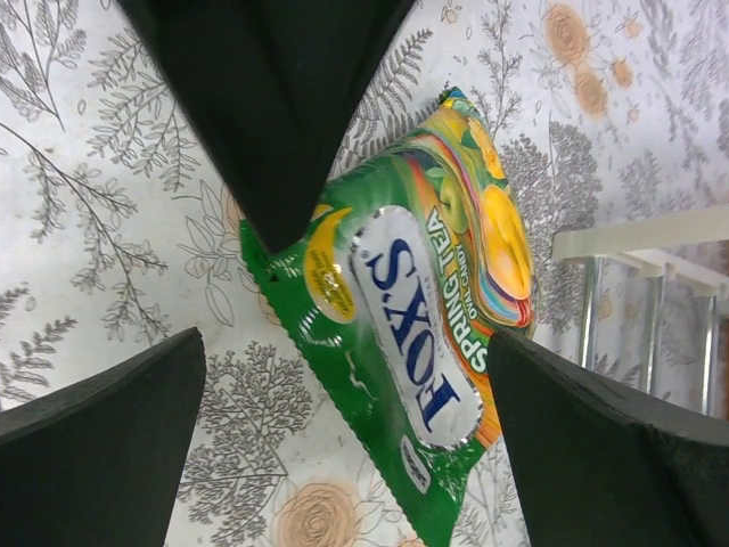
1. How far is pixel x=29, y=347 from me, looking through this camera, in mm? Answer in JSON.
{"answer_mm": 177}
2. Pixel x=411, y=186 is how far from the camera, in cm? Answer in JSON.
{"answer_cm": 17.2}
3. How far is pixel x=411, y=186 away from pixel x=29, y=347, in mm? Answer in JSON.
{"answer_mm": 152}
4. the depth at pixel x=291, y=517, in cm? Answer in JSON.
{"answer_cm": 21.6}
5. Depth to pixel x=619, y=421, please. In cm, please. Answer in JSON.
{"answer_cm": 8.0}
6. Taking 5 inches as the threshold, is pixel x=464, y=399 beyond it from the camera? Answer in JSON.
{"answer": true}
